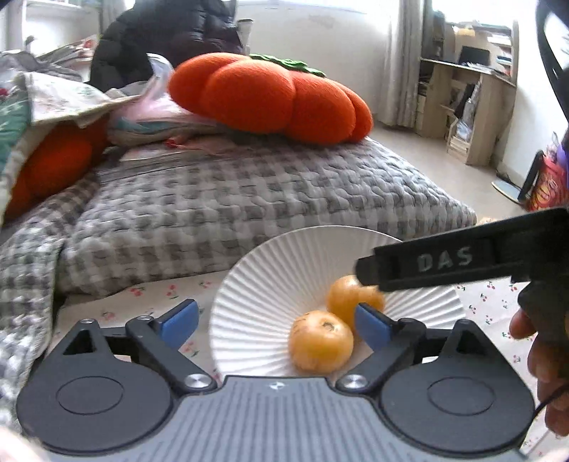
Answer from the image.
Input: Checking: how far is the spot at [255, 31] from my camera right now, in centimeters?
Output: 157.0 centimeters or so.
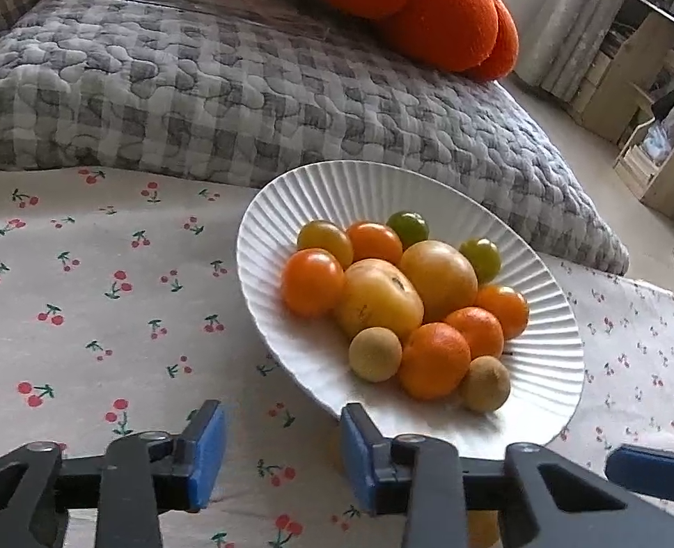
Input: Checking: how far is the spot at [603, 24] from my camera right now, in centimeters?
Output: 189.1 centimeters or so.
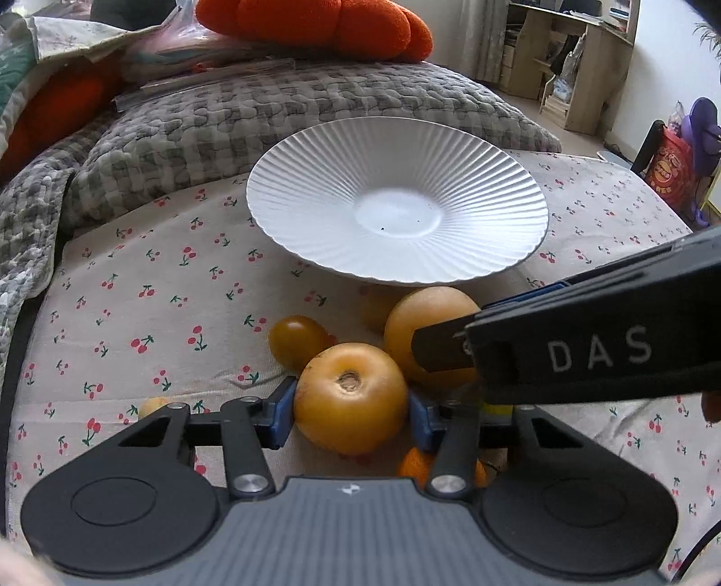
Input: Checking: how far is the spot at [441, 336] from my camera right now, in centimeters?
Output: 11.9 centimeters or so.
